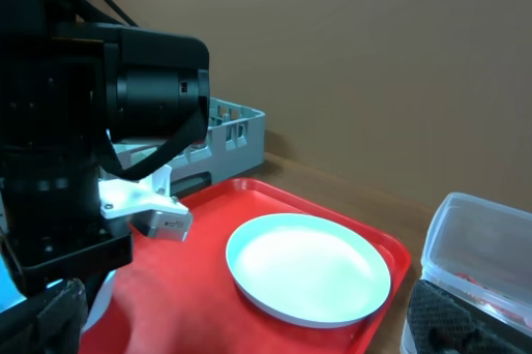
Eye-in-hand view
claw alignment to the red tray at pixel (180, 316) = left 6.4 centimetres, down 18.5 centimetres
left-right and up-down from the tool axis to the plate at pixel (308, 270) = right 7.0 centimetres, down 19.4 centimetres
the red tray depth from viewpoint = 31.8 centimetres
